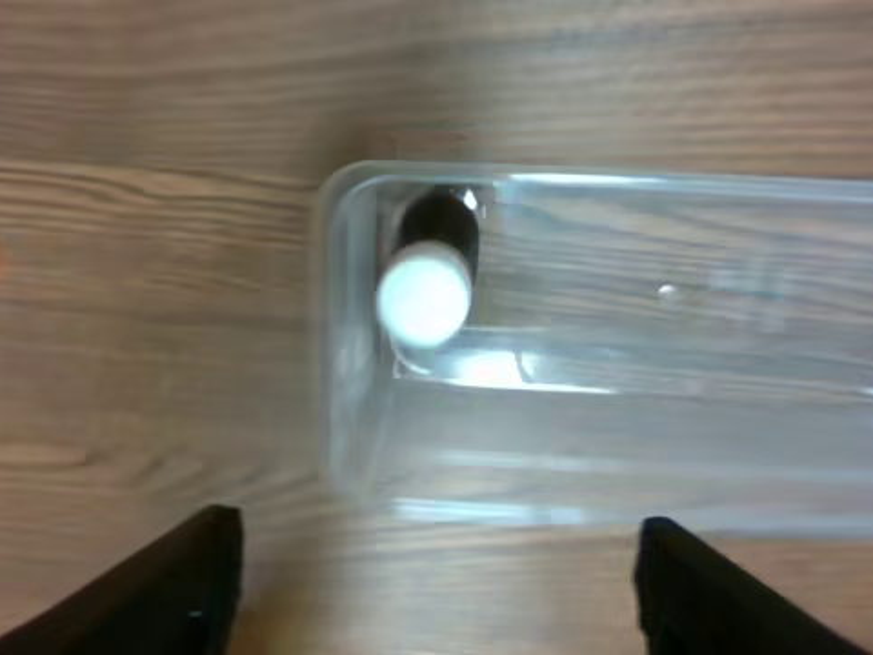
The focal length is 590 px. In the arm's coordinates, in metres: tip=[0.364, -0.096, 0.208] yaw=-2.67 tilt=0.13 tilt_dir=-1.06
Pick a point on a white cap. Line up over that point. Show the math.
White cap: pixel (424, 284)
Going straight down, the gripper lands at: (436, 336)
Gap right in the image ≈ -0.004 m
Gap up in the image ≈ 0.017 m
Image right, in the arm's axes = (cos(yaw), sin(yaw)) = (cos(-2.67), sin(-2.67)) = (-0.891, -0.454)
Image up, in the arm's axes = (-sin(yaw), cos(yaw)) = (0.454, -0.891)
Move = gap right × image right + gap up × image up = -0.004 × (-0.891, -0.454) + 0.017 × (0.454, -0.891) = (0.011, -0.013) m
New position = tip + move = (0.364, -0.096) + (0.011, -0.013) = (0.375, -0.109) m
Length of the move = √(0.011² + (-0.013)²) = 0.017 m
Lined up before moving (within 0.02 m)? 0.017 < 0.02, so yes
